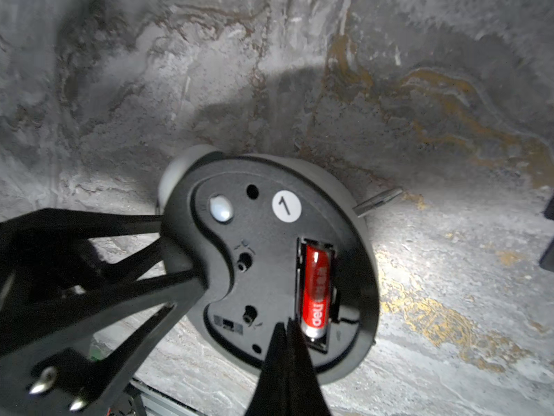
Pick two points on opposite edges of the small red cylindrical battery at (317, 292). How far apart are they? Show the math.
True span ≈ 1.2 cm
Edges: (303, 291), (329, 293)
Apparent span = √((329 - 303)² + (293 - 291)²) = 26 px
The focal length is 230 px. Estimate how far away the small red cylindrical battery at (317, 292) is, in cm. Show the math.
Depth = focal length · true span / apparent span = 230 · 1.2 / 26 = 10.6 cm
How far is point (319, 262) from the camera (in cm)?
9.7
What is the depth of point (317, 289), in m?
0.100
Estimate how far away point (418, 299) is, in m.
0.141
